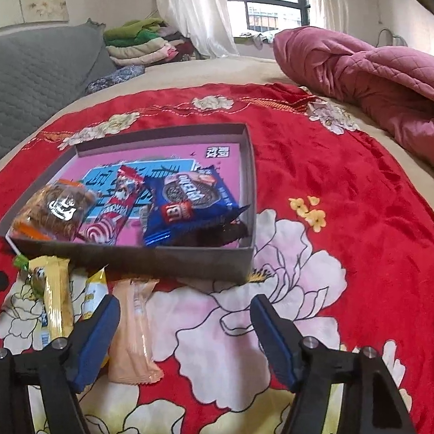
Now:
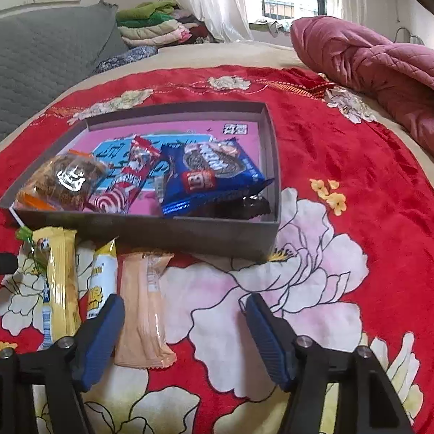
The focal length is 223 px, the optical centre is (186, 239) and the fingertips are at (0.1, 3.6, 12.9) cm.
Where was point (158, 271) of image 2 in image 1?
[144, 296]
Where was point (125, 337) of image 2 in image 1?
[117, 356]
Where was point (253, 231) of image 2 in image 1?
[232, 255]
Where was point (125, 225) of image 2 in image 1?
[114, 253]
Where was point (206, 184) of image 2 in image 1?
[184, 215]
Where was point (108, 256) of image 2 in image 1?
[99, 284]
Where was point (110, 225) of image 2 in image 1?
[100, 253]
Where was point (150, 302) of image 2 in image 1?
[137, 325]
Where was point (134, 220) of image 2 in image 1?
[121, 250]
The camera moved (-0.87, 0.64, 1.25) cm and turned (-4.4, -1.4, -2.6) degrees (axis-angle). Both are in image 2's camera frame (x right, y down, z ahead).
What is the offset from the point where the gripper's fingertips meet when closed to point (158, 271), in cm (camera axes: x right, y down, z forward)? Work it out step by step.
Same point in image 1: (144, 296)
Lens distortion: small
Without the rotation = (144, 296) rotated by (4.4, 1.4, 2.6) degrees = (148, 276)
Disparity in x = 148 - 158 = -10 px
Pixels from centre = 148 - 186 = -38 px
Depth = (focal length * move right - pixels from centre * move ahead) / disparity = (223 * (-0.87) - (-38) * 1.25) / (-10) = (-194.01 - (-47.5)) / (-10) = -146.51 / (-10) = 14.7 cm
Right of the camera = (x - centre x) * depth / focal length = (158 - 186) * 14.7 / 223 = -1.8 cm
Down from the camera = (y - centre y) * depth / focal length = (271 - 239) * 14.7 / 223 = 2.1 cm
Offset = (right, down, depth) - fingertips = (-1.8, 2.1, 14.7) - (0.1, 3.6, 12.9) = (-1.9, -1.5, 1.8) cm
Would the fingertips close on that exact spot? no
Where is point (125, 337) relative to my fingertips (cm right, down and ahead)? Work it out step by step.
Same point in image 1: (117, 356)
Lens distortion: too large to triangulate
Estimated depth ≈ 11.1 cm
Right of the camera ≈ -3.3 cm
Down from the camera ≈ 5.4 cm
Offset = (right, down, depth) - fingertips = (-3.3, 5.4, 11.1) - (0.1, 3.6, 12.9) = (-3.4, 1.8, -1.8) cm
Would the fingertips close on that exact spot? maybe
